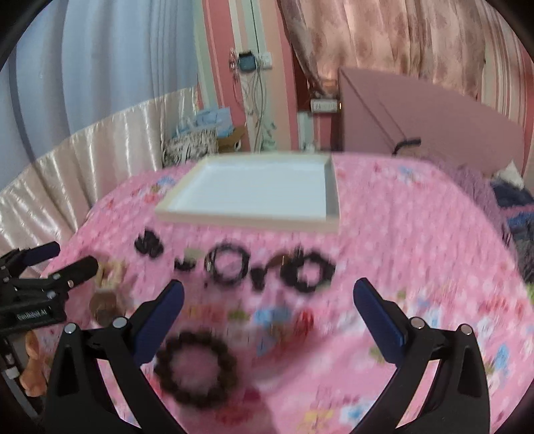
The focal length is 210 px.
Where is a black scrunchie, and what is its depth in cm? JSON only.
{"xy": [290, 268], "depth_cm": 24.4}
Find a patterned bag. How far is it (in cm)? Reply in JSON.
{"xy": [193, 145], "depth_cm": 76.1}
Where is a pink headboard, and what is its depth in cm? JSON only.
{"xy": [386, 109], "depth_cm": 81.7}
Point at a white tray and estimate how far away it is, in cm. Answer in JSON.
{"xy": [279, 190], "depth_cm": 40.3}
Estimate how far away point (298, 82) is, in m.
0.899
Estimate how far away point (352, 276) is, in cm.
23.5
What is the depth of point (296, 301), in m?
0.219
